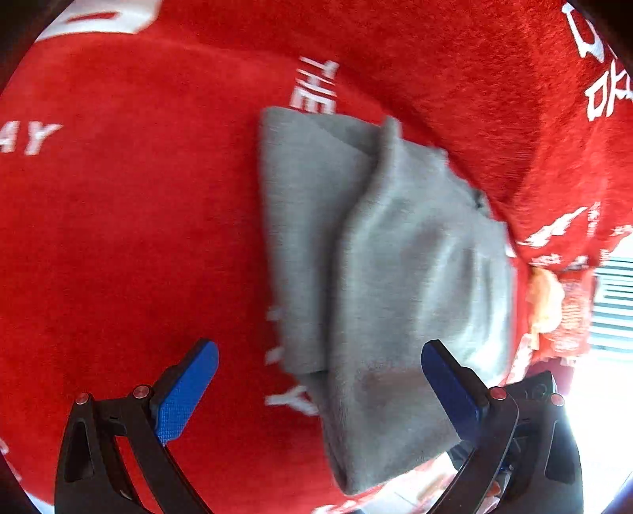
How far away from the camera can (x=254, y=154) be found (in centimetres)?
15.2

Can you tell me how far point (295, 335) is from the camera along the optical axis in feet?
0.44

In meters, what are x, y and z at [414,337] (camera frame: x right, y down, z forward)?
(0.065, 0.046, 0.153)

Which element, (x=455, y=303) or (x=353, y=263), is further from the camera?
(x=455, y=303)

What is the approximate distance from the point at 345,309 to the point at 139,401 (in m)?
0.11

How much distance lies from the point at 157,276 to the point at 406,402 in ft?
0.57

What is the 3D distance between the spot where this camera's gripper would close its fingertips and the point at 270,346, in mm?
39

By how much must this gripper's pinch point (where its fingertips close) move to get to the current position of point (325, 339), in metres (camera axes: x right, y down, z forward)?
(0.004, 0.006, 0.007)

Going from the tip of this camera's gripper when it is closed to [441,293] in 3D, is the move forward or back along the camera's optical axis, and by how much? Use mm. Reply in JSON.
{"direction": "forward", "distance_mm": 45}

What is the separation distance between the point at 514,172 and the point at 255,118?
0.33 meters

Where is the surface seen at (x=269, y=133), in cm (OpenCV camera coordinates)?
(-3.2, -8.8, 13.9)

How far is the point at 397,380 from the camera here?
140mm

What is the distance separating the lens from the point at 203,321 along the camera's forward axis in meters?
0.13

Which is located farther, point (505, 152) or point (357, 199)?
point (505, 152)

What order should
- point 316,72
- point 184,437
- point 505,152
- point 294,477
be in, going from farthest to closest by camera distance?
1. point 505,152
2. point 316,72
3. point 294,477
4. point 184,437

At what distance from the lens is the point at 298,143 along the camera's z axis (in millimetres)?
146

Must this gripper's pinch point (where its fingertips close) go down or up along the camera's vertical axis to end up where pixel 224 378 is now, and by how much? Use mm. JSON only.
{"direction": "down", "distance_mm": 33}

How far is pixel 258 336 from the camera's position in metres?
0.15

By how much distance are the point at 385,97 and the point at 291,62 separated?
0.10 m

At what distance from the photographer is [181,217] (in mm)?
130

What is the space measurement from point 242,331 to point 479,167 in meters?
0.35

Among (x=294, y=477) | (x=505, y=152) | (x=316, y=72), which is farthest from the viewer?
(x=505, y=152)

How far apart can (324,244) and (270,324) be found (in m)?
0.06

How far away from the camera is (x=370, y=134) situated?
0.18m

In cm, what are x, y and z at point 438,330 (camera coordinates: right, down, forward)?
(9.2, 4.7, 16.8)

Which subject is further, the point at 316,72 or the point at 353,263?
the point at 316,72

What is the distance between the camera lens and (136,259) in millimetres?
117
